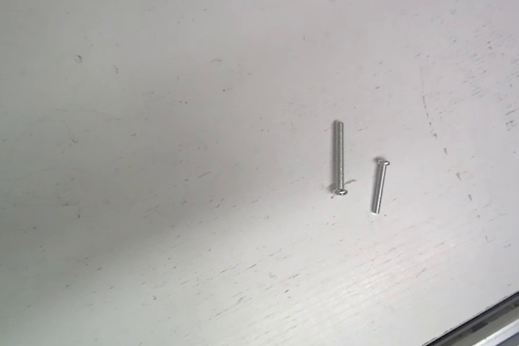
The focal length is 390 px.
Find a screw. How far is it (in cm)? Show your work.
Pixel: (383, 164)
Endpoints: (377, 213), (383, 159)
Size in pixels = √((383 − 377)² + (213 − 159)²) = 54 px
Real size ≈ 3.3 cm
Depth = focal length × real size / size in pixels = 390 × 3.3 / 54 = 23.8 cm
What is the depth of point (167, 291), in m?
0.235
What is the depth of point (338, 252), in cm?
25.3
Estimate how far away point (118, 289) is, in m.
0.230
